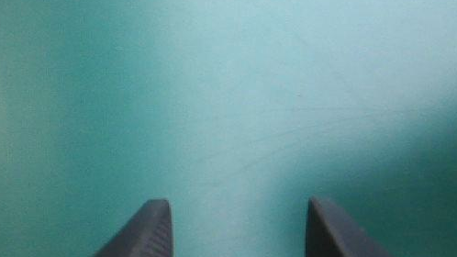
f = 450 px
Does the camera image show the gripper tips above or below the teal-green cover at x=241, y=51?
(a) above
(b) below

(b) below

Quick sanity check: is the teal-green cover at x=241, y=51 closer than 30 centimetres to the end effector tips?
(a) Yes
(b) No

(a) Yes

